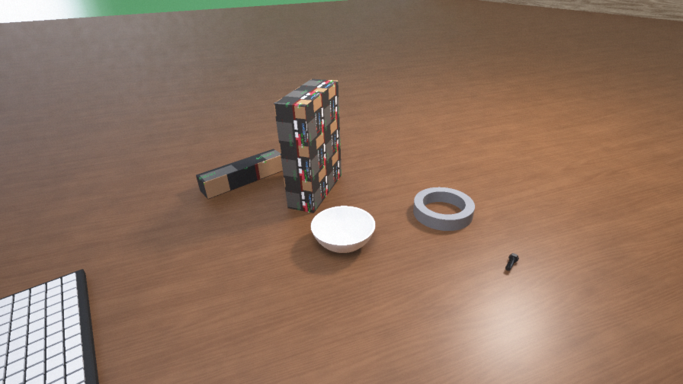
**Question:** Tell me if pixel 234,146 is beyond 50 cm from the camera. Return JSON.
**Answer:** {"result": true}

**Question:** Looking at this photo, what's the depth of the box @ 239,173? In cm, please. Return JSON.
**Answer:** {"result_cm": 76.9}

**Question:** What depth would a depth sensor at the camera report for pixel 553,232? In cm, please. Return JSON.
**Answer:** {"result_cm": 62.3}

